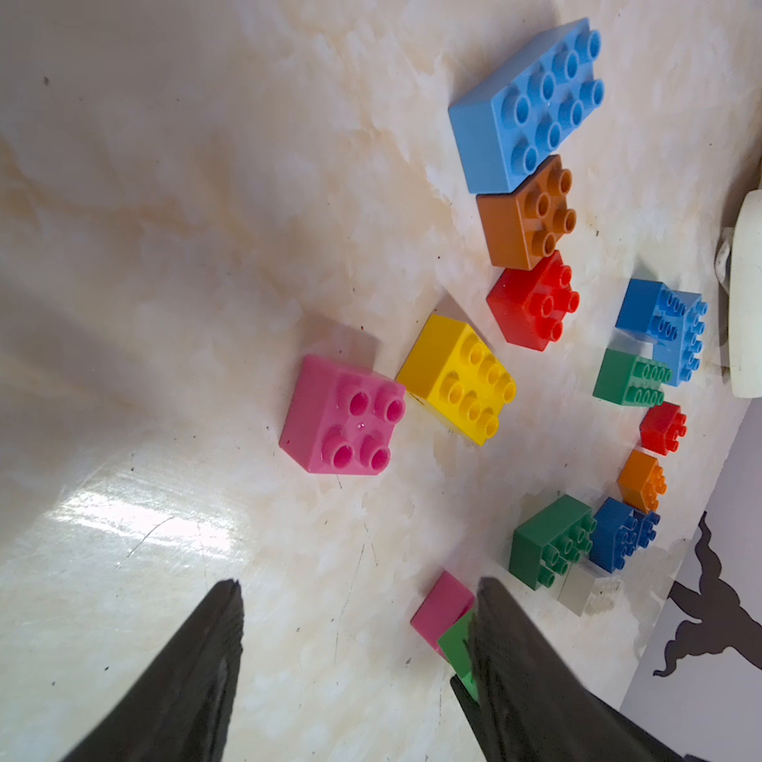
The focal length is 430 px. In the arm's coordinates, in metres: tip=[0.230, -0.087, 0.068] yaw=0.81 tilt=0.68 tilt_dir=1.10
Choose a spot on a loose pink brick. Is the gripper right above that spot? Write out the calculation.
Loose pink brick: pixel (342, 416)
Spot straight below the gripper: (247, 492)
Gap right in the picture ~ 0.023 m
Gap up in the picture ~ 0.025 m
Picture right, in the arm's axes = (cos(yaw), sin(yaw)) = (cos(0.81), sin(0.81)) = (0.689, 0.724)
Picture up, in the arm's axes = (-sin(yaw), cos(yaw)) = (-0.724, 0.689)
Move = gap right * picture right + gap up * picture up = 0.023 * (0.689, 0.724) + 0.025 * (-0.724, 0.689) = (-0.002, 0.034) m
New position = tip + move = (0.230, -0.087) + (-0.002, 0.034) = (0.228, -0.053) m
Distance to move = sqrt((-0.002)**2 + 0.034**2) = 0.034 m
Lined up (within 0.02 m)? 0.034 >= 0.02, so no
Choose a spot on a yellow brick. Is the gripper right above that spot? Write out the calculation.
Yellow brick: pixel (458, 376)
Spot straight below the gripper: (247, 492)
Gap right in the picture ~ 0.078 m
Gap up in the picture ~ 0.026 m
Picture right, in the arm's axes = (cos(yaw), sin(yaw)) = (cos(0.81), sin(0.81)) = (0.689, 0.724)
Picture up, in the arm's axes = (-sin(yaw), cos(yaw)) = (-0.724, 0.689)
Move = gap right * picture right + gap up * picture up = 0.078 * (0.689, 0.724) + 0.026 * (-0.724, 0.689) = (0.035, 0.074) m
New position = tip + move = (0.230, -0.087) + (0.035, 0.074) = (0.265, -0.013) m
Distance to move = sqrt(0.035**2 + 0.074**2) = 0.082 m
Lined up (within 0.02 m)? 0.082 >= 0.02, so no
